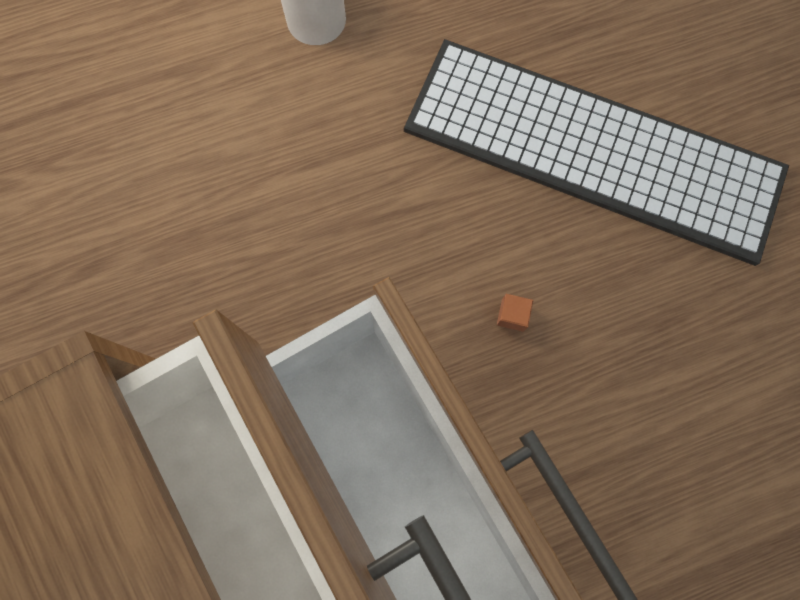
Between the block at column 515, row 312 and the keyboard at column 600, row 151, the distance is 224 millimetres.
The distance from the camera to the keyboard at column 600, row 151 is 750 millimetres.
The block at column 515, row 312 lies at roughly 692 millimetres from the camera.
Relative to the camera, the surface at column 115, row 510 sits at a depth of 259 millimetres.
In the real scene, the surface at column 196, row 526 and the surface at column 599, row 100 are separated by 649 millimetres, point to point.
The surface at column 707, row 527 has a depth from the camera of 670 millimetres.
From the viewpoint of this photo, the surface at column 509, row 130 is 756 millimetres away.
